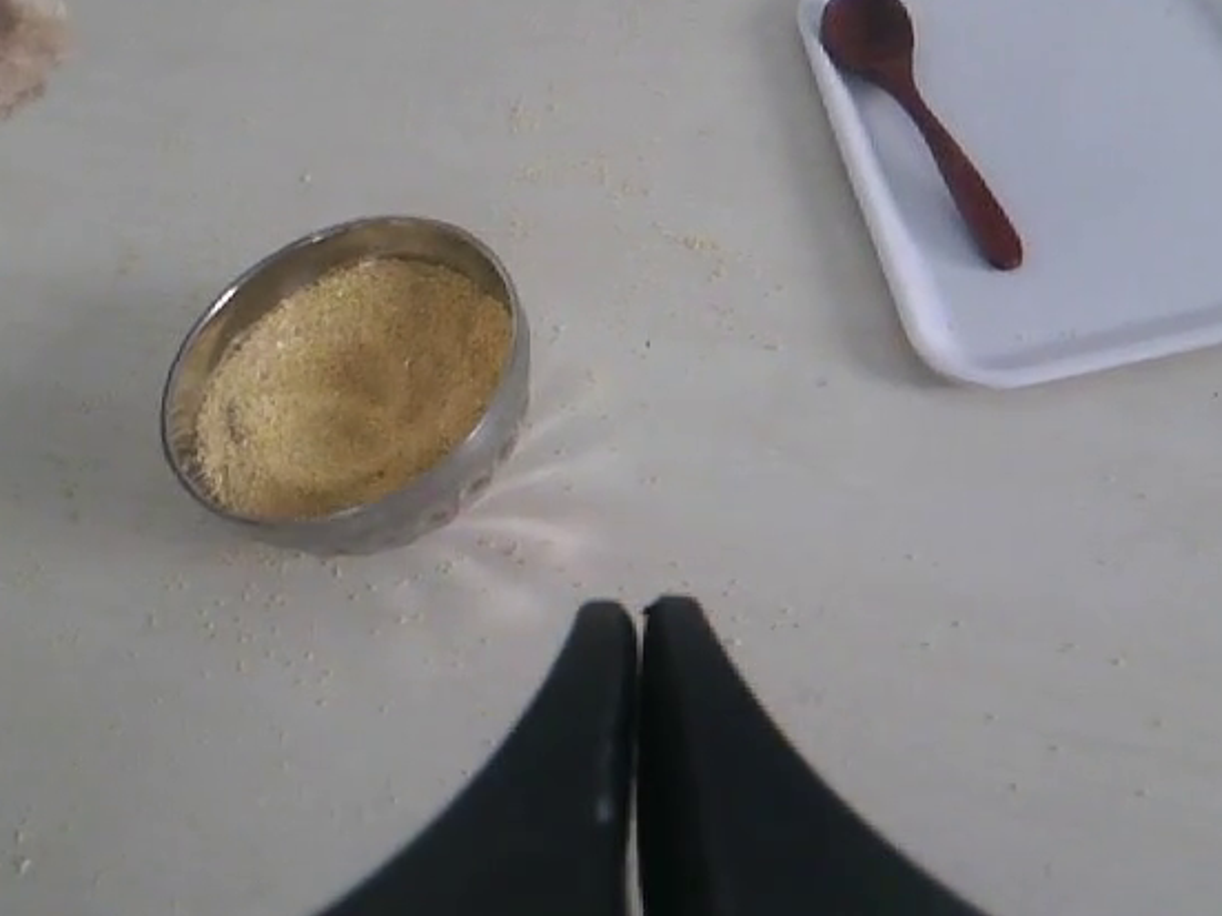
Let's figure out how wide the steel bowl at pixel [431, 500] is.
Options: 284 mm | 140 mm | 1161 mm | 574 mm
140 mm
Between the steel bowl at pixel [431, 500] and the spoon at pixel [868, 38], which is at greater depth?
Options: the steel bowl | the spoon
the spoon
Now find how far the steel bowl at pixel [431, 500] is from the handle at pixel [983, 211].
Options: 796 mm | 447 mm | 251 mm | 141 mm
251 mm
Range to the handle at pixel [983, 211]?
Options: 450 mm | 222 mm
450 mm
